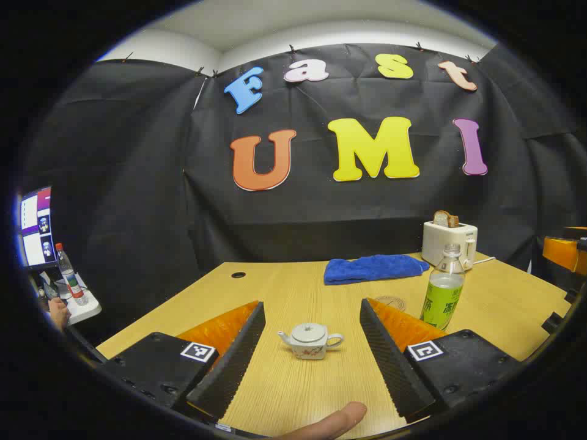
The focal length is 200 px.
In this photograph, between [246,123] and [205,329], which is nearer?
[205,329]

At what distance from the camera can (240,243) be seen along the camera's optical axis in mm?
818

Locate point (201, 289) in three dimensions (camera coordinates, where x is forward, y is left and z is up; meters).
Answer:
(0.529, 0.293, -0.244)

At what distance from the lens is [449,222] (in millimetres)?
470

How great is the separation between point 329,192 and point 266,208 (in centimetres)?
25.8

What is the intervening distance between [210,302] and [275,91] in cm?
103.2

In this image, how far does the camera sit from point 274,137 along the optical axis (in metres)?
0.779

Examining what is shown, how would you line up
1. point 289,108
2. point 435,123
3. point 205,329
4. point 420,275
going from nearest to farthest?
1. point 205,329
2. point 420,275
3. point 435,123
4. point 289,108

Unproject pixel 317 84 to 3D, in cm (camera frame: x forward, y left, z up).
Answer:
(70.1, -9.0, 72.5)

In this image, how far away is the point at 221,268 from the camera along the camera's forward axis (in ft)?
2.394

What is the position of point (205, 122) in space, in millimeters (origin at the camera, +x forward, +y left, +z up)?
(848, 484, 588)

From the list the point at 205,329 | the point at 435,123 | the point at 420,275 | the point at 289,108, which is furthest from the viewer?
the point at 289,108

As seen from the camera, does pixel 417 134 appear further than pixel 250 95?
No

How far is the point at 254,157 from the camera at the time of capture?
80.0 cm

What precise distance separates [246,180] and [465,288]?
2.908 feet

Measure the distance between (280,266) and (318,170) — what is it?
44.3cm

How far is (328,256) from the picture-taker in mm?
731

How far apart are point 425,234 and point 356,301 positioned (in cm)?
38.4

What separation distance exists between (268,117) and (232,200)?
46.7cm

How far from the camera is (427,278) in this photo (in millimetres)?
444

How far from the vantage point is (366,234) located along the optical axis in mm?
682

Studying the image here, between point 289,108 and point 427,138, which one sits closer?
point 427,138

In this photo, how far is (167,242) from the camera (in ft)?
2.443
